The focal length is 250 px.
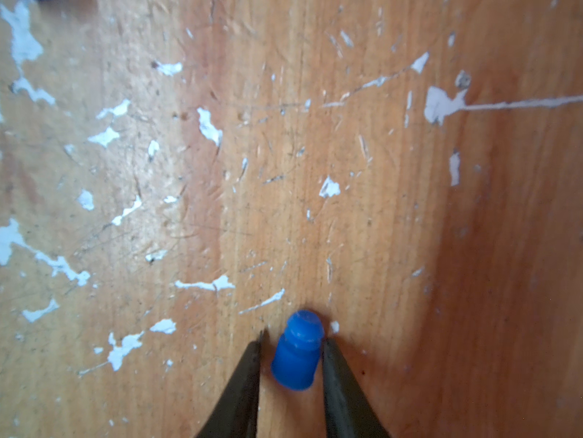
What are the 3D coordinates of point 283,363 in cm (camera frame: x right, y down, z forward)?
(-0.3, 4.9, 9.0)

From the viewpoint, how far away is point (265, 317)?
0.320ft

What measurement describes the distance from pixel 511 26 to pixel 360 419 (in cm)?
11.7

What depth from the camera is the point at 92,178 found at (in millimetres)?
86

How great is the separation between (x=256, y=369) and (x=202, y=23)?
4.16 inches

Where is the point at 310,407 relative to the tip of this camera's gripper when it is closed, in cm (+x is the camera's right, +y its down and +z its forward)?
(0.7, 2.7, 1.0)

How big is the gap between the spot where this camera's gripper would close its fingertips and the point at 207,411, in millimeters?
49

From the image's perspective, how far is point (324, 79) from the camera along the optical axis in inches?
3.12

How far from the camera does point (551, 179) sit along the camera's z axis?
0.086 meters

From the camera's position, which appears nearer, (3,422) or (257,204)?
(257,204)

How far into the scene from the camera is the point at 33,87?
0.080m

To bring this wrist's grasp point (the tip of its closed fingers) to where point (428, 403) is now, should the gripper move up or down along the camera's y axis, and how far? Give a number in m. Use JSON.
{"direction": "down", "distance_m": 0.025}

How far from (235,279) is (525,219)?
0.109m

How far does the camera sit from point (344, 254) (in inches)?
3.63

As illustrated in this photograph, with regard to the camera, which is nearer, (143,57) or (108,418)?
(143,57)

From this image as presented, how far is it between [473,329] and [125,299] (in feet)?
0.453

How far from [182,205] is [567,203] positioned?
0.139 metres

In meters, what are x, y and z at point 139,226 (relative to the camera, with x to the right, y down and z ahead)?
(-0.056, 0.002, 0.090)

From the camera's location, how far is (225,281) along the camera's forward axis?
9.5cm

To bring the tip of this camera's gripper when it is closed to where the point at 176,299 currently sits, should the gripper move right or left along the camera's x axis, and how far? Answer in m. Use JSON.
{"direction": "left", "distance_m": 0.046}

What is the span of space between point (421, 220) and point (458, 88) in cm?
4.2

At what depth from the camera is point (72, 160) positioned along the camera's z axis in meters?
0.085

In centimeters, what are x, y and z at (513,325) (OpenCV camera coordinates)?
(8.9, 3.9, 9.8)

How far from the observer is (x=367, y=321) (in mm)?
98
